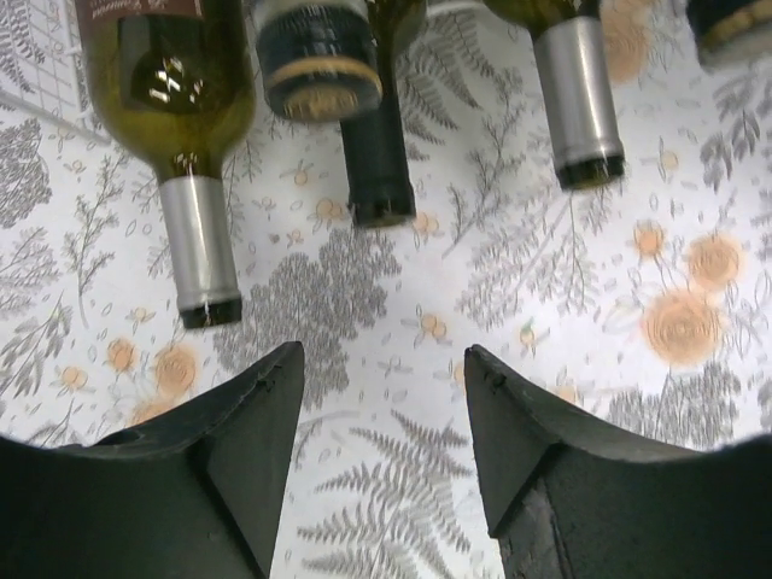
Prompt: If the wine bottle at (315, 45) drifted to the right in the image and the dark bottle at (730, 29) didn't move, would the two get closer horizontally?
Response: Yes

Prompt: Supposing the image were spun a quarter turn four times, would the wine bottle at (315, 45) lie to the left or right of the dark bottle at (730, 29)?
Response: Left

